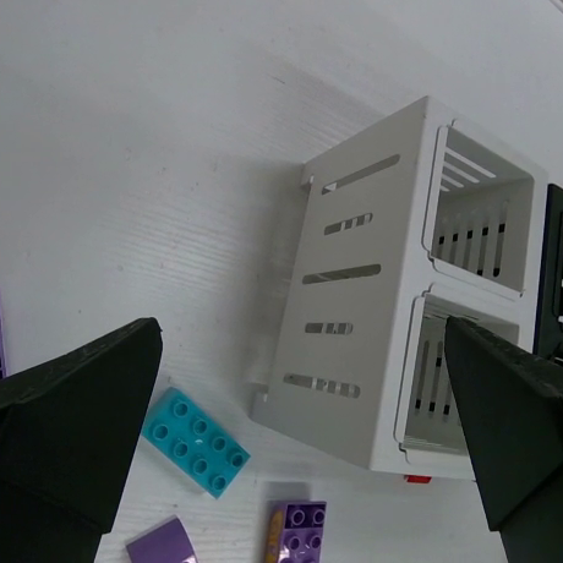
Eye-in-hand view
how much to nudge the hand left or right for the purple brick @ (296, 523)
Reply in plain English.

Lining my fingers up with the purple brick @ (296, 523) takes a sideways move of 0.8 cm to the left.

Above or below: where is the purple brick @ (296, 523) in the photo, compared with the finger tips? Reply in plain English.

The purple brick @ (296, 523) appears below the finger tips in the photo.

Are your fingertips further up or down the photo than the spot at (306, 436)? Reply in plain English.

In the photo, the fingertips appear further up.

